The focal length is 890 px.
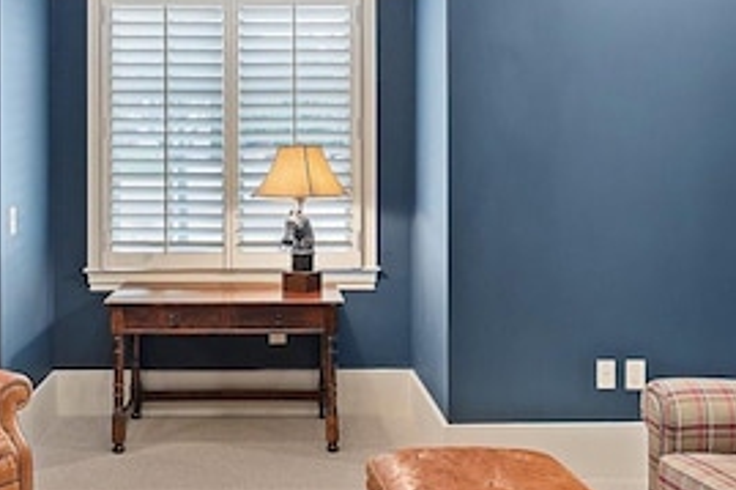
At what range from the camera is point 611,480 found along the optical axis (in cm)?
419

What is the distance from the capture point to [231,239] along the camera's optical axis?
16.2 feet

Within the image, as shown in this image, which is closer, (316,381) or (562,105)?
(562,105)

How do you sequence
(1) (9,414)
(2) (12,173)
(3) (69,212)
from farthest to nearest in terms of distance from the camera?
1. (3) (69,212)
2. (2) (12,173)
3. (1) (9,414)

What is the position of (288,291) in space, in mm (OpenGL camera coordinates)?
(-403, -221, -4420)

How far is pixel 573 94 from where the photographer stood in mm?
4053

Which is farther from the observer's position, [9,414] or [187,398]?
[187,398]

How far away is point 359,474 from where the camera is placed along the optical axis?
4.12 meters

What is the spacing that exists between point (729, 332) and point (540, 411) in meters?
0.90

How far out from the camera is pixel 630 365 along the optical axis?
4196 millimetres

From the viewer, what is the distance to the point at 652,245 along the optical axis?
4161 millimetres

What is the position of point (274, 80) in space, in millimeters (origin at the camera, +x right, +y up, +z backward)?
(-521, 909, -4846)

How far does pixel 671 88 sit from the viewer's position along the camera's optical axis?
409cm

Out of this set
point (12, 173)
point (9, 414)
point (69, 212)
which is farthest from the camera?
point (69, 212)

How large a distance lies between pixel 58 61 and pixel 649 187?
10.1 feet

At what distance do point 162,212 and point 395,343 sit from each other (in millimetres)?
1478

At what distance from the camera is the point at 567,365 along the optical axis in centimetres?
418

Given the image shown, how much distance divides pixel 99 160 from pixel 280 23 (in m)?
1.25

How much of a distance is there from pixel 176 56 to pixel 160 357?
1663mm

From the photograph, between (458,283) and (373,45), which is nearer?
(458,283)

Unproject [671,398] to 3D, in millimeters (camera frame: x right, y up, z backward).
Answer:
(1017, -508, -3263)

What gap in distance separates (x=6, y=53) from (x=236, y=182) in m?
1.47

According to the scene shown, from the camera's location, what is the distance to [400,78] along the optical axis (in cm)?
491
